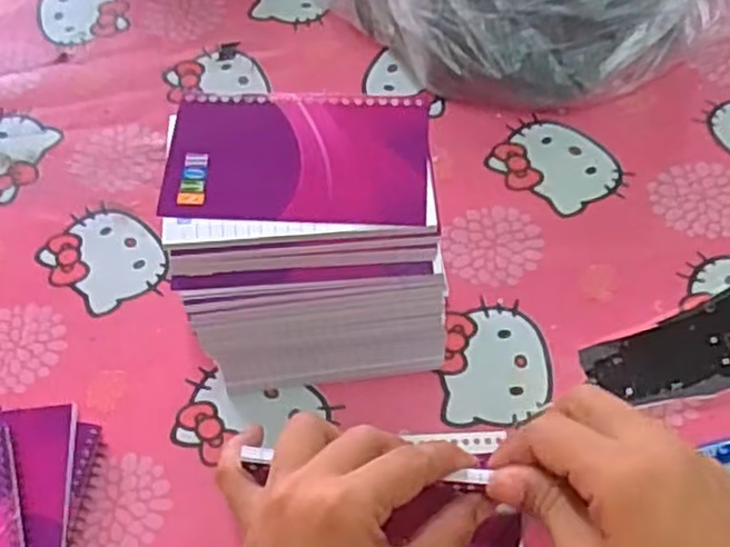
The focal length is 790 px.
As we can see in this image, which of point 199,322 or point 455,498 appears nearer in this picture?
point 455,498

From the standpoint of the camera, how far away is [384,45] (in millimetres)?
633

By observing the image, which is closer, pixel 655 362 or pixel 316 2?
pixel 655 362

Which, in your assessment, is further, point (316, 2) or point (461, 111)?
point (316, 2)

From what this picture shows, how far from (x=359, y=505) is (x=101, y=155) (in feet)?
1.276

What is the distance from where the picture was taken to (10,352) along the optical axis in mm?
497

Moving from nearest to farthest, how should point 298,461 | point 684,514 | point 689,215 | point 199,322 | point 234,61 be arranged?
point 684,514 < point 298,461 < point 199,322 < point 689,215 < point 234,61

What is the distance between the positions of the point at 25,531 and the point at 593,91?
462 mm

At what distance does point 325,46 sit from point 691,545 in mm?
477

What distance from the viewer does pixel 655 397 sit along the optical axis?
1.552ft

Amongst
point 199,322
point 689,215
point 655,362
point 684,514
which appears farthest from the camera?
point 689,215

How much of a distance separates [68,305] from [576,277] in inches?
13.16

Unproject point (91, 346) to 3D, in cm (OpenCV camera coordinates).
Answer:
(-17.6, 4.7, 50.1)

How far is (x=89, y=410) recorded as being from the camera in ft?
1.540

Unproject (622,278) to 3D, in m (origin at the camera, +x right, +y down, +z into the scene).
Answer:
(0.165, 0.004, 0.519)

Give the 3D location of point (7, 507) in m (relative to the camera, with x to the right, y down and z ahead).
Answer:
(-0.193, 0.126, 0.415)

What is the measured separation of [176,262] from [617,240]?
0.299m

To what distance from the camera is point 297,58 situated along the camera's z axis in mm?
632

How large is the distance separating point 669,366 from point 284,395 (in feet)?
0.763

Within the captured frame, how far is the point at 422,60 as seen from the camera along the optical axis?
1.930ft

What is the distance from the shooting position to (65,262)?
0.534 m

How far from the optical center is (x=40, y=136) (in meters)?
0.593

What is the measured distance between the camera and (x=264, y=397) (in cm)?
47.9
